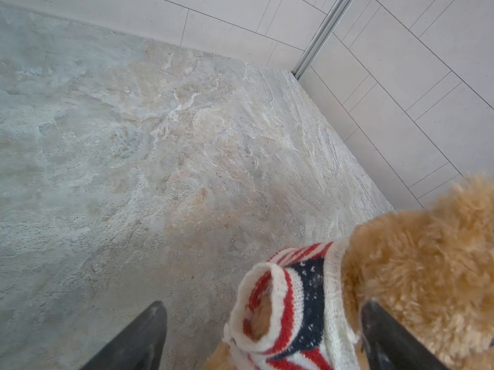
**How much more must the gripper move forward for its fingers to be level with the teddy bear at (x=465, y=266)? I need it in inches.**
0.9 inches ahead.

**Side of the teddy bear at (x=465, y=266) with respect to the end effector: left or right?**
The answer is right.

